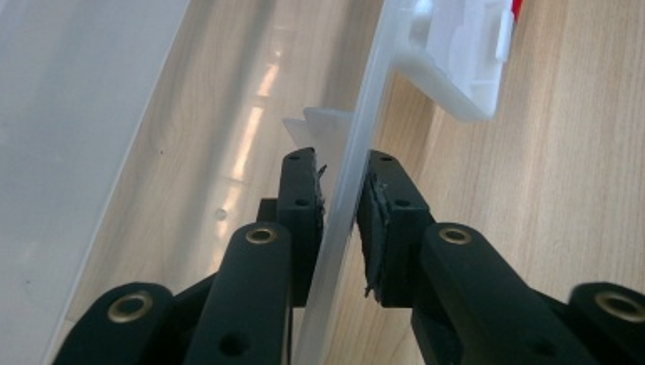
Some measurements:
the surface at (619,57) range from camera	18 cm
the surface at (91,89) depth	22 cm
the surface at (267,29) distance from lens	21 cm
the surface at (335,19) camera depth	21 cm
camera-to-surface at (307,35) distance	21 cm
